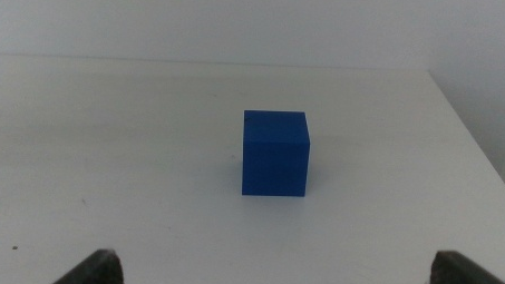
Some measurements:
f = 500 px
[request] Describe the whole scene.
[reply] A single dark blue block rests near the middle of a smooth, pale surface with a pale wall-like background behind it. Two dark, blurry gripper tips poke into view at the bottom left and bottom right corners. The rest of the surface is mostly bare, apart from a few tiny marks.
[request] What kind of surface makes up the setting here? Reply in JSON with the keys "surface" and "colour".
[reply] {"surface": "flat, smooth tabletop-like surface", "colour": "pale grey or off-white"}
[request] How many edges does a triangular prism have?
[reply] A triangular prism has nine edges.
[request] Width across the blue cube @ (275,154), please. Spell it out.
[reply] Five centimetres.
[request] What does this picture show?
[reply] A dark blue block sits on a plain pale surface, with dark gripper tips visible at the bottom corners.
